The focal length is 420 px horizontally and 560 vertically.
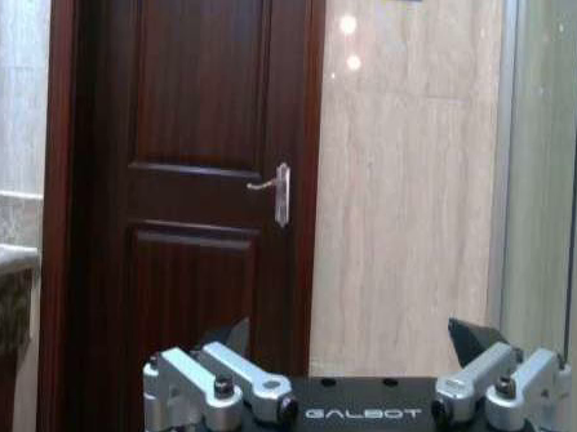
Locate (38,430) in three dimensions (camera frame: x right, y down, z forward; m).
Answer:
(-0.755, 0.486, 1.361)

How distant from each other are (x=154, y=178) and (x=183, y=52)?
1.062ft

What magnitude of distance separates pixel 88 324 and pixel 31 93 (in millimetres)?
577

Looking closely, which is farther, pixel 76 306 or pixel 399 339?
pixel 76 306

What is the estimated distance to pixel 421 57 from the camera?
117.5 cm

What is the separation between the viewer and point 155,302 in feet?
4.654

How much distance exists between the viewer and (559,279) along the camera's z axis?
0.811 metres

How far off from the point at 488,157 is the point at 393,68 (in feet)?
1.111

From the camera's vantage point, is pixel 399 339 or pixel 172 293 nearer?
pixel 399 339

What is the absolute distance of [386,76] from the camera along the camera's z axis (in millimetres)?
1191

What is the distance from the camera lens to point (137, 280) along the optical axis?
1424mm

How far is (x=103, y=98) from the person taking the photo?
1.422 m

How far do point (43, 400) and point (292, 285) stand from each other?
2.661ft

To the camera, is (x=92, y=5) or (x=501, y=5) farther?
(x=92, y=5)

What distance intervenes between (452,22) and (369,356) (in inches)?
30.40

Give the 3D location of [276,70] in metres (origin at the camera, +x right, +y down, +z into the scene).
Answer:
(-0.034, -0.352, 1.335)

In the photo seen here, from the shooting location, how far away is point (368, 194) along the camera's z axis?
120.7 cm

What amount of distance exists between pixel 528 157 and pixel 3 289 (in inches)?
58.80

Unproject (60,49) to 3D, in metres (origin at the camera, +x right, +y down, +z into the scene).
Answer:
(-0.688, -0.380, 1.315)

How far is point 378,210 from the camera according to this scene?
120.5 cm

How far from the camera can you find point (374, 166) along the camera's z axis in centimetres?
120.3
